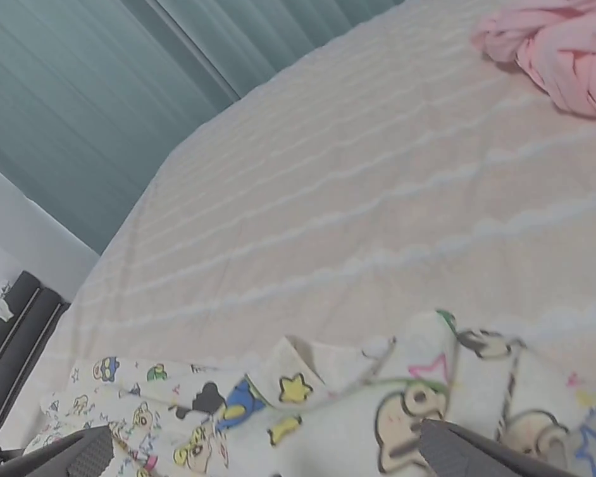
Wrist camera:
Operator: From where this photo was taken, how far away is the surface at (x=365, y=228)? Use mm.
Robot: 303 mm
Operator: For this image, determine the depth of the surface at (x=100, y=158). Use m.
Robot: 1.653 m
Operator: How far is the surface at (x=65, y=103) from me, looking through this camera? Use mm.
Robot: 1417 mm
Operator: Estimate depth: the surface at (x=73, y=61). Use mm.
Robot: 1272 mm
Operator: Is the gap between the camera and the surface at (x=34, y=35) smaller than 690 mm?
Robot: no
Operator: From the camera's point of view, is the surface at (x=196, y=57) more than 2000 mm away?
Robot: no
